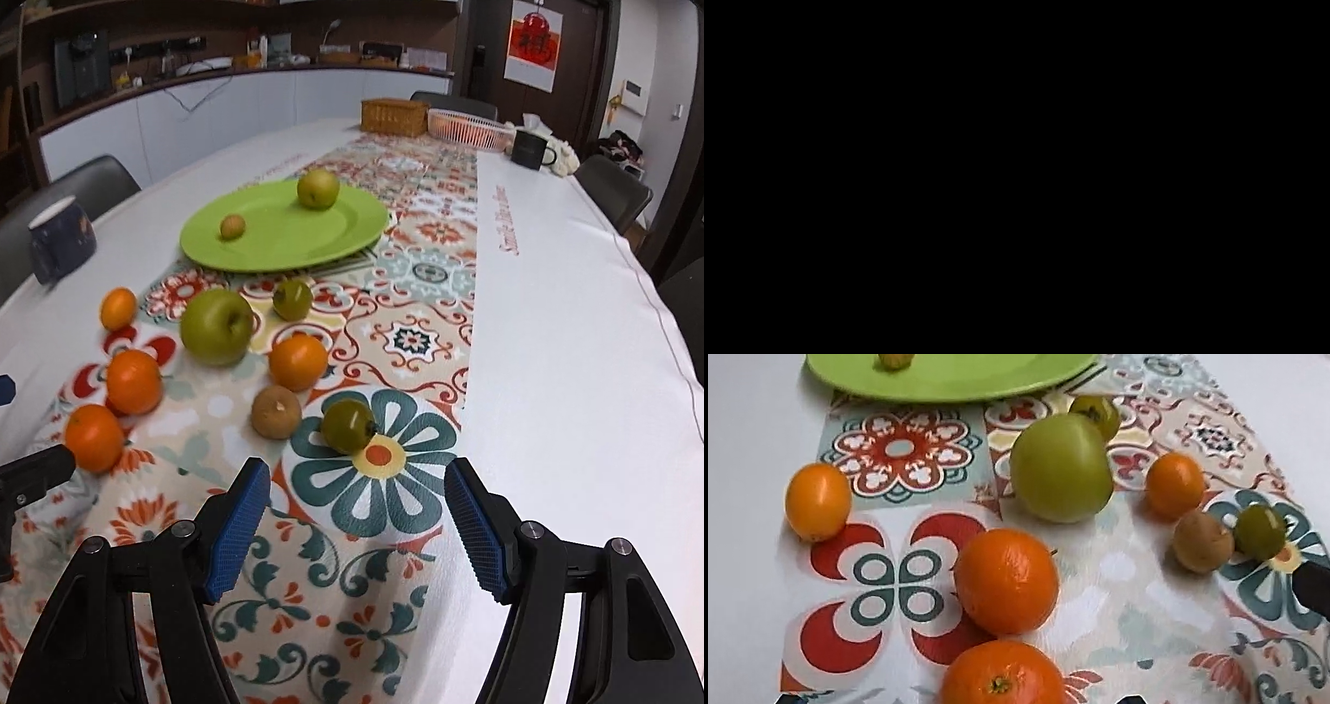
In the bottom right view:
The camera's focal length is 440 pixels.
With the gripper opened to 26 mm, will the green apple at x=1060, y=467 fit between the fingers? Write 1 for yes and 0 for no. 0
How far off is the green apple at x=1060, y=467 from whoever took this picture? That's 173 mm.
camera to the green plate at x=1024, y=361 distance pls Estimated at 279 mm.
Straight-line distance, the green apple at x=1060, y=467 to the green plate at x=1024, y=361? Around 152 mm, point to point.
